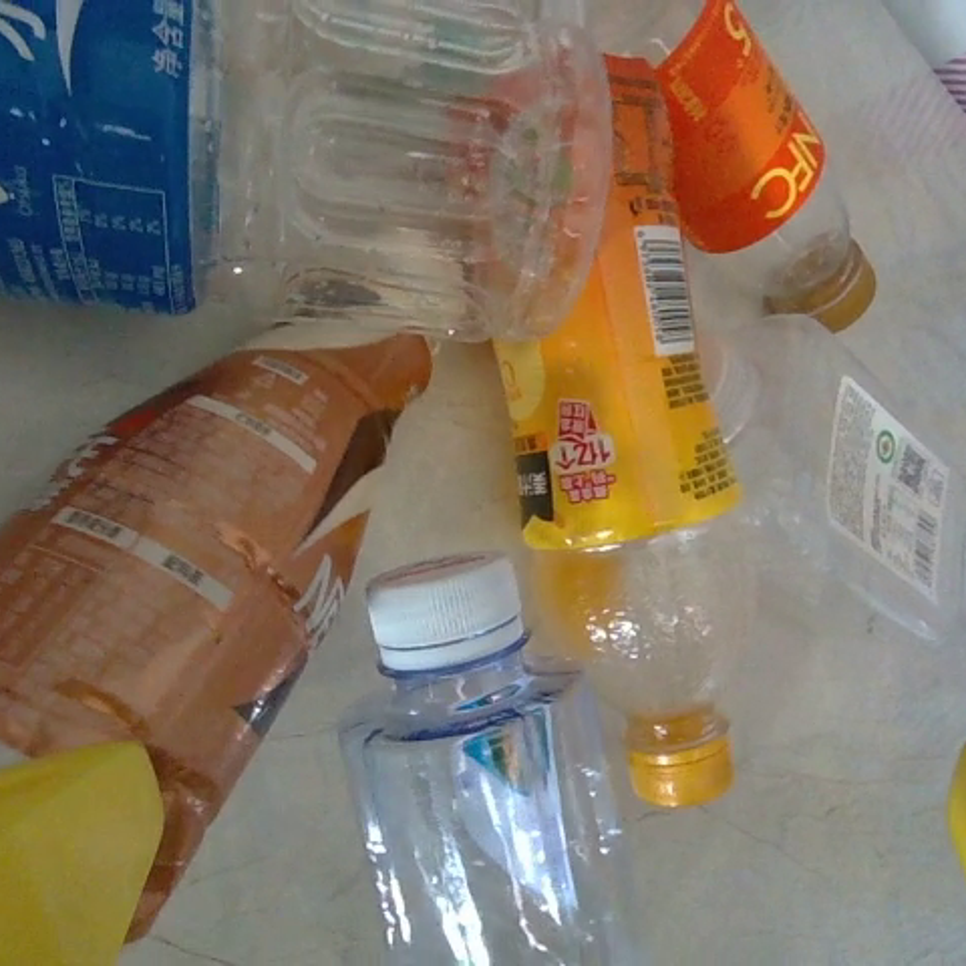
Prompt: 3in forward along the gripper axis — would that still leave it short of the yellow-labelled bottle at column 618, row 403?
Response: yep

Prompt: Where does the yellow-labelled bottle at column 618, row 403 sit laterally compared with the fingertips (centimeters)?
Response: 1.8 to the right

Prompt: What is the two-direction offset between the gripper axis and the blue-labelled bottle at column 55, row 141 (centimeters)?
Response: 7.2 to the left / 6.7 up

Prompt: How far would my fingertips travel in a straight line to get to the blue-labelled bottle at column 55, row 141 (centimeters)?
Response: 11.4

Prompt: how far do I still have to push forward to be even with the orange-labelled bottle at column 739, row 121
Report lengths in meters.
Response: 0.206

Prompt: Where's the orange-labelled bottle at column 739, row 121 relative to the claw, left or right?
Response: right

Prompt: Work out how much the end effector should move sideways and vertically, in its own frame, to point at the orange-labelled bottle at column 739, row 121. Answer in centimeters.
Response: 6.1 to the right / 6.7 up

